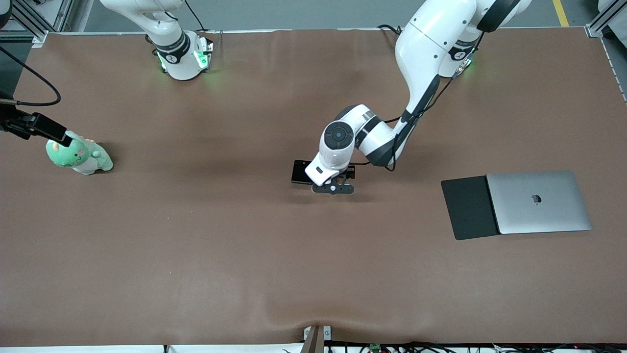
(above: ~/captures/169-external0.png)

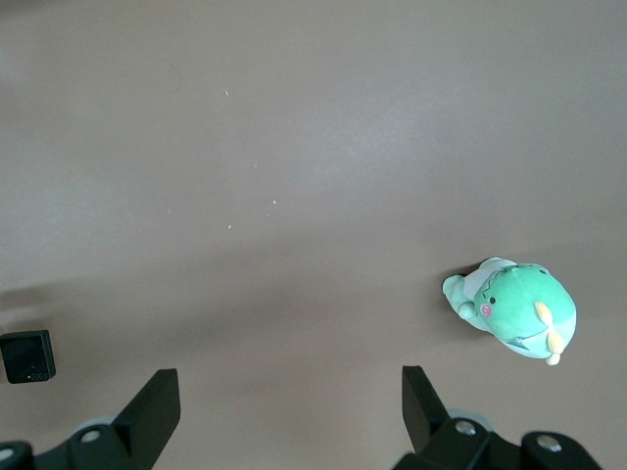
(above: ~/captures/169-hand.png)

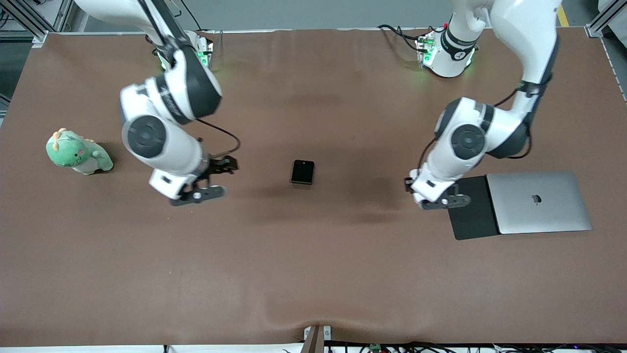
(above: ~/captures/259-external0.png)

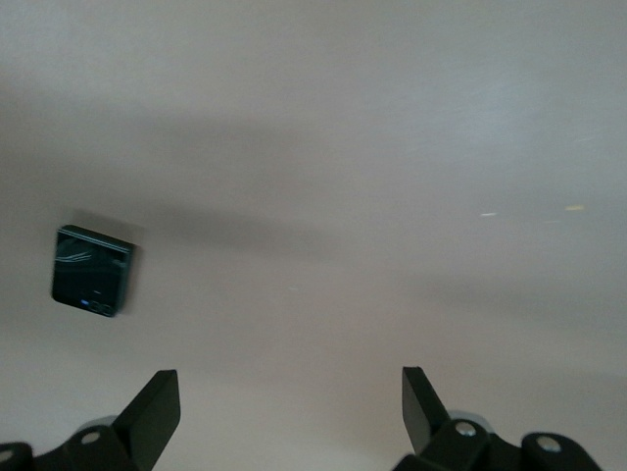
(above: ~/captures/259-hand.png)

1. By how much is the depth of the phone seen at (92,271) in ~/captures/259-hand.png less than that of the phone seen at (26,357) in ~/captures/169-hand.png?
9.2in
